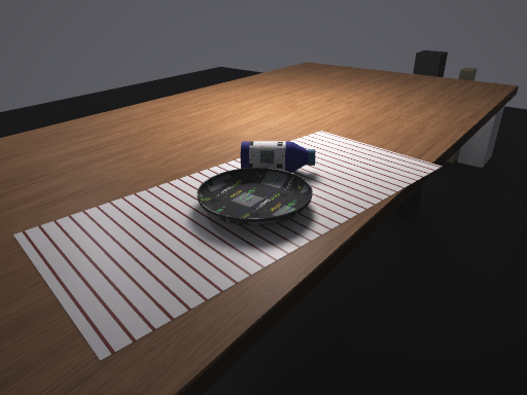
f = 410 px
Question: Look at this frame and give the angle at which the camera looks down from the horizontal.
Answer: ~27°.

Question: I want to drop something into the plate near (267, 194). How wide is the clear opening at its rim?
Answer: ~17.2 cm.

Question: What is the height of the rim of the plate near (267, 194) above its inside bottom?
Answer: ~2.0 cm.

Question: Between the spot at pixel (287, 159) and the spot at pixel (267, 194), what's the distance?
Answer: ~9.1 cm.

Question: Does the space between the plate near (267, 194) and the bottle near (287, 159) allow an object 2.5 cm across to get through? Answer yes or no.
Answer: No.

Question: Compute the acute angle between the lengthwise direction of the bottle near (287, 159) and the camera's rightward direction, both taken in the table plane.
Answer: ~4°.

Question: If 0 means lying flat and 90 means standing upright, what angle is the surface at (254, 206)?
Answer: ~0°.

